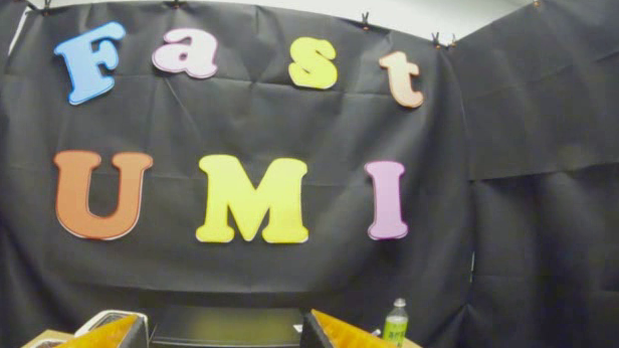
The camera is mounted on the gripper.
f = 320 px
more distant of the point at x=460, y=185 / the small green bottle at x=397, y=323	the point at x=460, y=185
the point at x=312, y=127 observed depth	113 cm
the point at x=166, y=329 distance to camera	51 cm
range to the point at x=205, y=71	103 cm
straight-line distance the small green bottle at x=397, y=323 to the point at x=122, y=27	142 cm
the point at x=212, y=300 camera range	85 cm
